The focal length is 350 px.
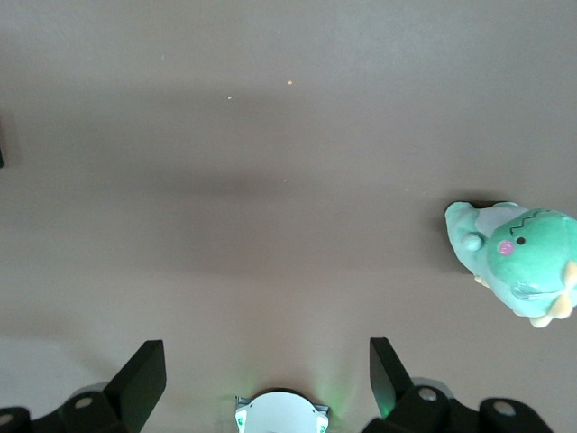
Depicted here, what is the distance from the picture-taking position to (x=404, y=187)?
50.5cm

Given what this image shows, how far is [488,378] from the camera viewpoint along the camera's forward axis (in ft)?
2.127

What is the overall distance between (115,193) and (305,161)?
0.961ft

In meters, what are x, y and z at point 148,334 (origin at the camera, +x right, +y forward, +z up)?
(-0.263, 0.643, -0.216)

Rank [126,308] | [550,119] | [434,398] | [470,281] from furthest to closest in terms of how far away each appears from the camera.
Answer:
[126,308] > [470,281] > [550,119] > [434,398]

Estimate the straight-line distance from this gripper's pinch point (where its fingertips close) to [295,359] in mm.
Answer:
528

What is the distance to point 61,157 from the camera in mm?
511

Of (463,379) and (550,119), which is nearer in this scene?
(550,119)

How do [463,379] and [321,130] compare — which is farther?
[463,379]

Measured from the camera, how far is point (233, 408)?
715mm

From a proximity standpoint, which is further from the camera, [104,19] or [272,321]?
[272,321]

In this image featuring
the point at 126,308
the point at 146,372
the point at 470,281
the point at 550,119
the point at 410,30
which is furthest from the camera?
the point at 126,308

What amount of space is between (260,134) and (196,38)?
14.4cm

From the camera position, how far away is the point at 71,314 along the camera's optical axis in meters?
0.632

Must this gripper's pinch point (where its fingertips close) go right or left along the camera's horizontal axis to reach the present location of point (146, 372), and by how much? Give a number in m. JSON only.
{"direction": "left", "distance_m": 0.043}

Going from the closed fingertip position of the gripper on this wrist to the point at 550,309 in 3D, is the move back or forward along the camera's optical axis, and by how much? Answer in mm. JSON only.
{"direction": "forward", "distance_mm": 204}

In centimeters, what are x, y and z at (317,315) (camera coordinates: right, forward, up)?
(4.7, 60.5, -16.9)

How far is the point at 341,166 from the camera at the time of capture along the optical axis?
0.497m

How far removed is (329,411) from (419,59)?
65.8cm

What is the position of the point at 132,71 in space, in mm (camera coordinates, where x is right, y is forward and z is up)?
(-210, 459, 194)

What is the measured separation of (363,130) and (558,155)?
0.889ft

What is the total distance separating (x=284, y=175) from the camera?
1.663ft

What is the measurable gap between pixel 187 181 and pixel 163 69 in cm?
15.6

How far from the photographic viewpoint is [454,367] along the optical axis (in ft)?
2.105

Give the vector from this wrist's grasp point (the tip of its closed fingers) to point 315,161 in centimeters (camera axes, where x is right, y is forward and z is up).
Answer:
(4.6, 33.2, 14.0)

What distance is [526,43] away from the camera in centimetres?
42.3

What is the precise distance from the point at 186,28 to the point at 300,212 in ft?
0.946
